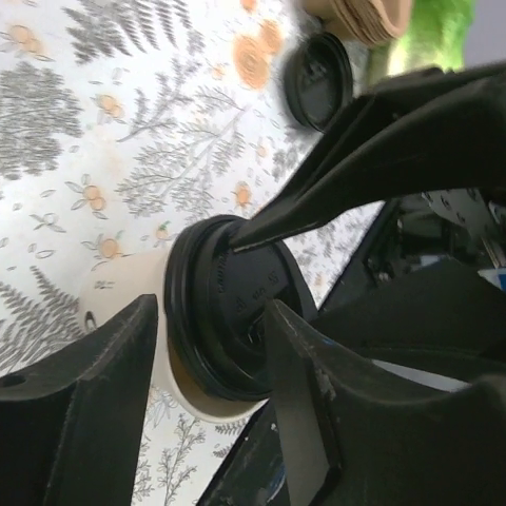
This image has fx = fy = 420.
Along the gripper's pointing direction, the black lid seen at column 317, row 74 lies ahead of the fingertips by 0.315 metres.
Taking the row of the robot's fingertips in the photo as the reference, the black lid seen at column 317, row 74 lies above it.
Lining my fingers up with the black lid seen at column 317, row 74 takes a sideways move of 0.101 metres to the right.
